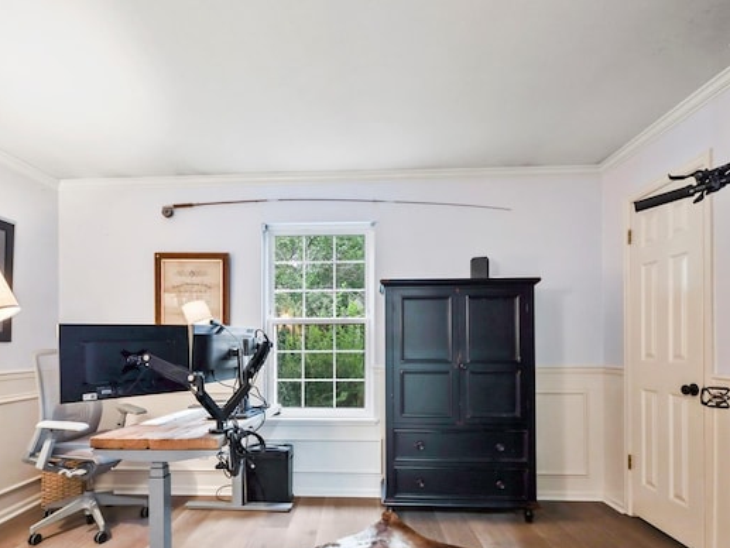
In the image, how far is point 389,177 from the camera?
4.01 m

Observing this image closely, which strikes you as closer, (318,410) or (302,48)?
(302,48)

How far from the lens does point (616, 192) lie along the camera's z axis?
12.4 feet

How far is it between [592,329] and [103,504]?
3.75m

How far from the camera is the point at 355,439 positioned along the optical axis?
12.7ft

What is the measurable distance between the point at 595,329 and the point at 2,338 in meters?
4.28

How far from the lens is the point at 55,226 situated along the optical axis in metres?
3.94

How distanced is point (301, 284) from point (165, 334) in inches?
70.5

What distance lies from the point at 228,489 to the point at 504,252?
2845 millimetres

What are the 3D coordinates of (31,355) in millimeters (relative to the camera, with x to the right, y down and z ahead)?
(-2484, 605, 3561)

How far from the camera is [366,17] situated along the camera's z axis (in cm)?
196

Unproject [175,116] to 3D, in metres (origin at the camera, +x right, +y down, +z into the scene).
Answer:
(-1.11, -0.92, 2.85)

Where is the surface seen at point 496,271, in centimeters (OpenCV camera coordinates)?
(101, -2, 394)

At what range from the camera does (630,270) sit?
3.57 meters

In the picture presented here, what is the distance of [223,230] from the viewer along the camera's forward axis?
4.01 meters

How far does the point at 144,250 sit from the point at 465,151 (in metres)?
2.63

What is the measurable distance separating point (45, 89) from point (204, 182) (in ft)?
5.32

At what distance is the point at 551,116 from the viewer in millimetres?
2995

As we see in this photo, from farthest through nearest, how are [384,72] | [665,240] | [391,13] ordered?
[665,240] > [384,72] > [391,13]

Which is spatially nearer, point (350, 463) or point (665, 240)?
point (665, 240)

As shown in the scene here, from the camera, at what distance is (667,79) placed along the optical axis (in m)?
2.59

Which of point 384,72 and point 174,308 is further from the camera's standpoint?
point 174,308

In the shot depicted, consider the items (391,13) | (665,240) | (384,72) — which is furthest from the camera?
(665,240)
